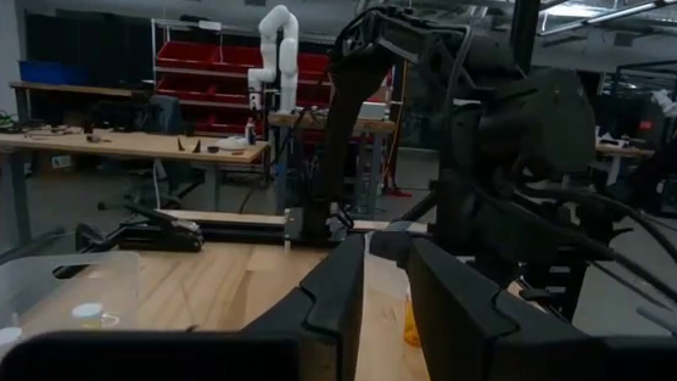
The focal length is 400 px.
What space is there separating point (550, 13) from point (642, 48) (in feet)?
4.038

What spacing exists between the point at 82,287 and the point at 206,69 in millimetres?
3313

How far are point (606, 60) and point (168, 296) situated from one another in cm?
576.9

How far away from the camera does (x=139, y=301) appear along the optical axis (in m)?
0.538

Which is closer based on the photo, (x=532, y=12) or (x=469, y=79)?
(x=469, y=79)

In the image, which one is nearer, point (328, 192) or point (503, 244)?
point (503, 244)

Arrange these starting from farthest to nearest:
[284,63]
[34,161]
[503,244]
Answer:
1. [34,161]
2. [284,63]
3. [503,244]

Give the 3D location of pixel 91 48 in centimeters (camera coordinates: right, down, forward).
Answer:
(-246.2, -142.5, 402.1)

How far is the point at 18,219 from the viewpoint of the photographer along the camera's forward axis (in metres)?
2.457

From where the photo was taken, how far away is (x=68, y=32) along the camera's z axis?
3.995 m

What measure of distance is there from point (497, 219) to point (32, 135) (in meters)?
2.440

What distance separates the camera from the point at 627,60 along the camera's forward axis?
4684mm

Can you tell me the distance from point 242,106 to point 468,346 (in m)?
3.604

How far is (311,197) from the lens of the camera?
0.755 metres

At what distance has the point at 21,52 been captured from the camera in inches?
154.61

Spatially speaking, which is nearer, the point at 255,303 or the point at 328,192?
the point at 255,303

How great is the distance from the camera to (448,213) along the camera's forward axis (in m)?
0.335

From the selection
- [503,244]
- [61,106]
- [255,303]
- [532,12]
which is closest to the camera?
[503,244]

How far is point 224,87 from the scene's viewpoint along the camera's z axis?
3.567m

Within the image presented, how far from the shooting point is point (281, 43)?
2279 millimetres

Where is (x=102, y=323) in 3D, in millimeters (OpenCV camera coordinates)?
(-283, 160, 483)

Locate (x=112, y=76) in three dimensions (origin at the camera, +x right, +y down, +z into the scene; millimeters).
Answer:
(-2270, -1152, 4044)

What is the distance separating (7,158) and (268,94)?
5.205ft
